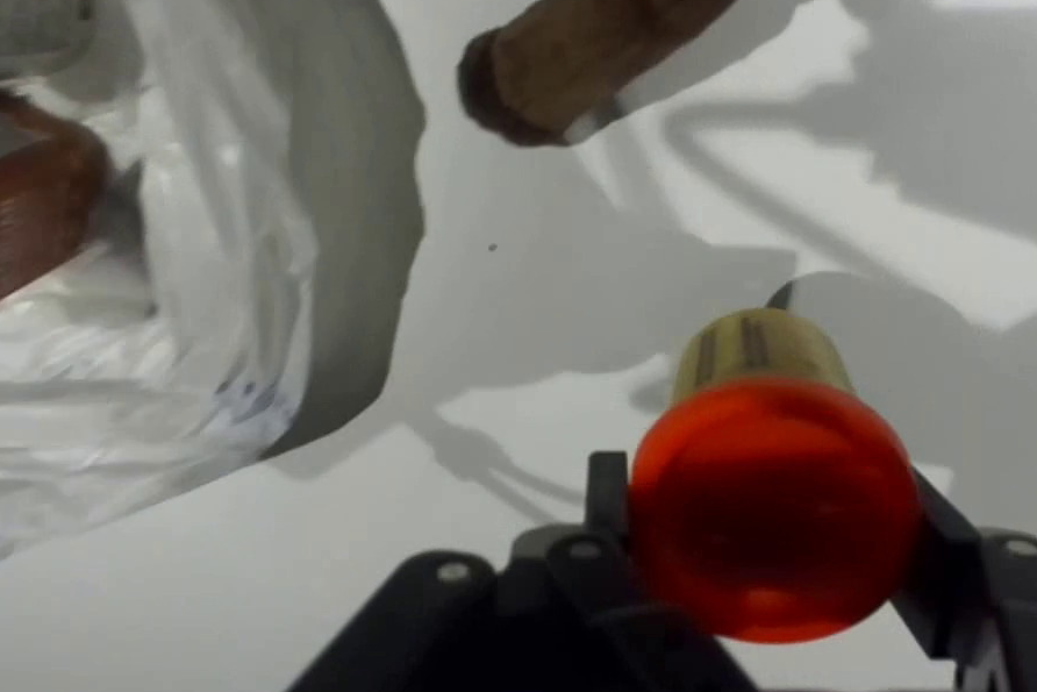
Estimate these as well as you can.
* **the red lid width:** 0.047 m
